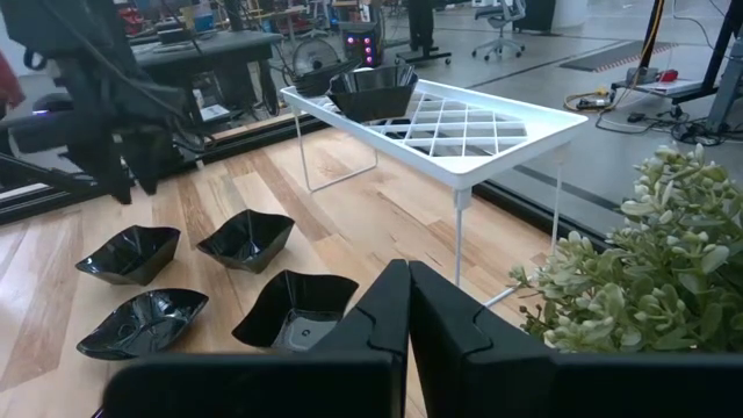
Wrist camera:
The gripper is lined up with the plant once it moves 3.1 inches right and 0.5 inches down.
Along its own axes, the gripper should go toward the white lattice rack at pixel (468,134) by 2.8 inches right and 0.1 inches up.
The white lattice rack lies ahead of the gripper tips, along the gripper axis, by 8.9 inches.
The approach depth from the fingertips to the dark plate at pixel (143,326) is about 7.6 inches.
The fingertips would draw even with the plant after a forward move of 0.3 inches.
